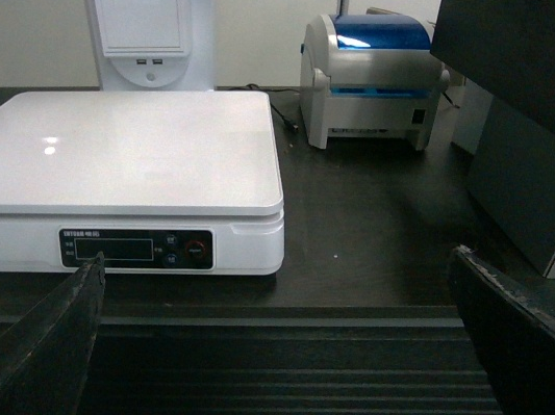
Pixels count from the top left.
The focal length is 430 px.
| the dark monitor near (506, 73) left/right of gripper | right |
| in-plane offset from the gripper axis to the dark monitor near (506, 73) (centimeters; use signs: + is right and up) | (22.3, -3.6) |
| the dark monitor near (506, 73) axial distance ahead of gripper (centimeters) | 28.9 |
